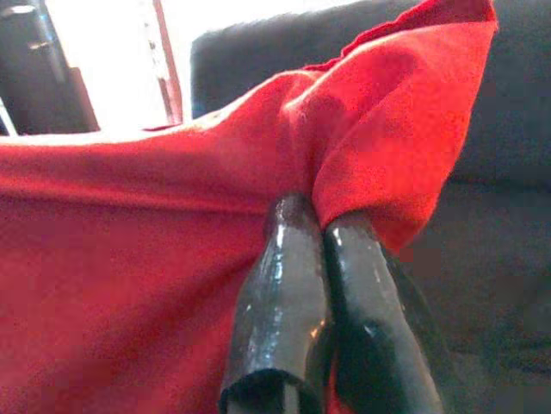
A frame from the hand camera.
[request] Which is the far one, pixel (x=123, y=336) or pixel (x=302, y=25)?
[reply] It's pixel (x=302, y=25).
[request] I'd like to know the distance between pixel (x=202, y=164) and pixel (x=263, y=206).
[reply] They're about 2.2 centimetres apart.
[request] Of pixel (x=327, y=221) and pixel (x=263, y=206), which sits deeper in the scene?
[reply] Pixel (x=263, y=206) is farther.
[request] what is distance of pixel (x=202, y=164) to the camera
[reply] Pixel (x=202, y=164) sits about 10.0 centimetres away.
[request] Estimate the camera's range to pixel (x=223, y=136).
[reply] Depth: 10.2 centimetres.
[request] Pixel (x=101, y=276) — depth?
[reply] I'd say 10.0 centimetres.
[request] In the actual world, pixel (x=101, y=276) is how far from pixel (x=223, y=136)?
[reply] Best guess: 5.4 centimetres.
